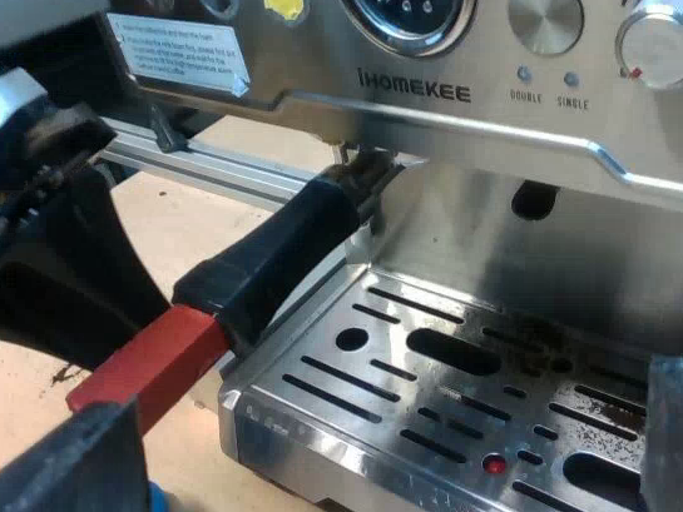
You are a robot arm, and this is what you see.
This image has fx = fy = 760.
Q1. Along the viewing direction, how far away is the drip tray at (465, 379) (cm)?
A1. 39.2 centimetres

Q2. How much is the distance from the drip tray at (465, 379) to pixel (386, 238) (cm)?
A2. 10.7 centimetres

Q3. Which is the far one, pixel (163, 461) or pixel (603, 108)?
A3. pixel (163, 461)

